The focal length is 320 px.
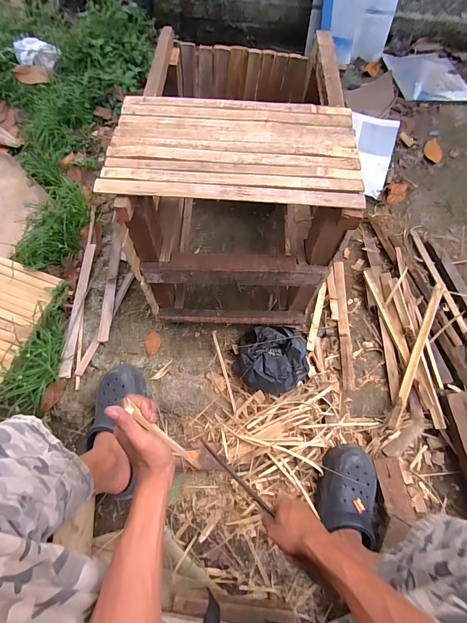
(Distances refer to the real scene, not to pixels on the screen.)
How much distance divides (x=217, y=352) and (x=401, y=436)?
0.492 m

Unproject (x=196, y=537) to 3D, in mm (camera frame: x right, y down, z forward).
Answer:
(-82, 493, 711)

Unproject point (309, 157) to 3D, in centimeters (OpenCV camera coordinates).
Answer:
(11.6, -23.6, 49.9)

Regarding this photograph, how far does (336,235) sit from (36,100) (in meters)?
1.322

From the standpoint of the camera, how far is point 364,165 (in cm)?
109.8

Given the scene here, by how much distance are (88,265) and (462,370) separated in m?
1.037

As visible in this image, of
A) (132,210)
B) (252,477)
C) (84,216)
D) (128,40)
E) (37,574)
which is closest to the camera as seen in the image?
(37,574)

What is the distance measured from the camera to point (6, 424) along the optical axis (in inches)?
18.72

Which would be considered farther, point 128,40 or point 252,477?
point 128,40

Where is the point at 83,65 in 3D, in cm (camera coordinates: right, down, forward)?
(-57.3, -94.1, 124.1)

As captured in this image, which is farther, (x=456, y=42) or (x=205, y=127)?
(x=456, y=42)

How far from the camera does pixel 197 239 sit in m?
0.983

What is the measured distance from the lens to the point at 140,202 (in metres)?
0.503

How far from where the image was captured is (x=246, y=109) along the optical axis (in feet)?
1.801

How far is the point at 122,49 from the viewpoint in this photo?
51.63 inches

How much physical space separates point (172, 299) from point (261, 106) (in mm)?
452

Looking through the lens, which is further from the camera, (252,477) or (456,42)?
(456,42)

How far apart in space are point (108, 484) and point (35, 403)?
33.6 cm

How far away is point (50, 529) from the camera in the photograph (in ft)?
1.391

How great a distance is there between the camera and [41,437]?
51.1cm

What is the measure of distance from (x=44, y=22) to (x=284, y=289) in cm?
156.4

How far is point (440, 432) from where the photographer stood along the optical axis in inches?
30.76

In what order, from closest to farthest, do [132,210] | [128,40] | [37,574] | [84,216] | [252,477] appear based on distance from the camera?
[37,574] < [132,210] < [252,477] < [84,216] < [128,40]
